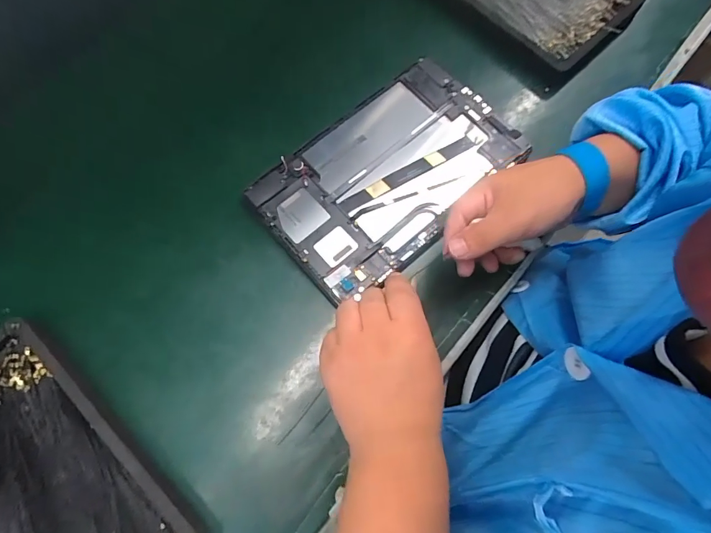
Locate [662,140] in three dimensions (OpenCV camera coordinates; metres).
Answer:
(0.209, -0.086, 0.281)

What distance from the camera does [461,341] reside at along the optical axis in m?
0.36

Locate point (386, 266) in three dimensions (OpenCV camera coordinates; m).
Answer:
(0.027, 0.000, 0.362)

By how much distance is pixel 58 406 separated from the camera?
1.071 feet

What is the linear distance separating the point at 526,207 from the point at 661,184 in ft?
0.30

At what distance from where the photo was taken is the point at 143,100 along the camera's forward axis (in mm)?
471

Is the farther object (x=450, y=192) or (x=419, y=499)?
(x=450, y=192)

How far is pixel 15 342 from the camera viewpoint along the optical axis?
13.34 inches

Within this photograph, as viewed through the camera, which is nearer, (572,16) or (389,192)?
(389,192)

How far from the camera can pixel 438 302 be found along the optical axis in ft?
1.22

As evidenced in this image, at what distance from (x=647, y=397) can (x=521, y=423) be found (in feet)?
0.35

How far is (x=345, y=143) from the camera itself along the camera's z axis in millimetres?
398

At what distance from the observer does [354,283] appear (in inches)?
14.00

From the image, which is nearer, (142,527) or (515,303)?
(142,527)

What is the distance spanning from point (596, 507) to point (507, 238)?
6.62 inches

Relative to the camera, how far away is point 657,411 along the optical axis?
17.6 centimetres

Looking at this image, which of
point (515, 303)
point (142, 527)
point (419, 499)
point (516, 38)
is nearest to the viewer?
point (419, 499)

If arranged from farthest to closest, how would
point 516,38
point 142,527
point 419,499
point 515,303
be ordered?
1. point 516,38
2. point 515,303
3. point 142,527
4. point 419,499

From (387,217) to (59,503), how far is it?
34.5 centimetres

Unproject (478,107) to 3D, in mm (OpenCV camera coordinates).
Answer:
(122, -158, 407)

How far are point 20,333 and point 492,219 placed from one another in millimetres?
388

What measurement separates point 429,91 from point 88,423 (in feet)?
1.39

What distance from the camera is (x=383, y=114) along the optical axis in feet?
1.32
